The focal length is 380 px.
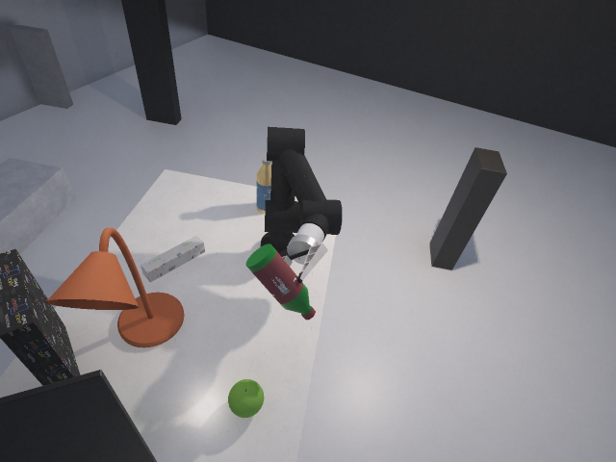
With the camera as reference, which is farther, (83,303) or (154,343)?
(154,343)

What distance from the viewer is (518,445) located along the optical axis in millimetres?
1472

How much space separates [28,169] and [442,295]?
2287 mm

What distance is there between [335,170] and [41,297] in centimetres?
210.4

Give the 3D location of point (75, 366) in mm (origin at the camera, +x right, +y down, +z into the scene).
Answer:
(-525, 306, 853)

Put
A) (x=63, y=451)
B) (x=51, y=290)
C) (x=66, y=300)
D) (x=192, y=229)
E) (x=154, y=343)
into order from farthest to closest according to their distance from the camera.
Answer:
(x=51, y=290)
(x=192, y=229)
(x=154, y=343)
(x=66, y=300)
(x=63, y=451)

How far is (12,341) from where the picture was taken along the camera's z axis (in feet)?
2.093

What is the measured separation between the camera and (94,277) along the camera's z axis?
615 millimetres

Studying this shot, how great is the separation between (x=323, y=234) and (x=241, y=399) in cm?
41.6

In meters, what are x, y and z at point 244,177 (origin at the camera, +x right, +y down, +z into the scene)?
(-0.420, -0.356, 2.515)

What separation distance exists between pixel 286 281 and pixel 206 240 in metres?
0.520

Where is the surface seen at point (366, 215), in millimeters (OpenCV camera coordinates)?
(365, -100, 2367)

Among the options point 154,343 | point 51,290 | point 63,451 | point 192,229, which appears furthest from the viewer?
point 51,290

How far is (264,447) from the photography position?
0.801 m

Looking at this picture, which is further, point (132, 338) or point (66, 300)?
point (132, 338)

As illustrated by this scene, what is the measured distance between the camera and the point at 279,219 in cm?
106.6

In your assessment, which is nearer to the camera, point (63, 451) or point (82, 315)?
point (63, 451)

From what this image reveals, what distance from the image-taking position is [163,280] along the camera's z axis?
3.540ft

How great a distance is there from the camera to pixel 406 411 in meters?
1.521

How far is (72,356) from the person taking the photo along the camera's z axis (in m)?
0.869

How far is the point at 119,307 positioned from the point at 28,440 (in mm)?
296

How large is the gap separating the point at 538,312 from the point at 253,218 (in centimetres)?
159.5

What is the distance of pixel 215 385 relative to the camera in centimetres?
88.2
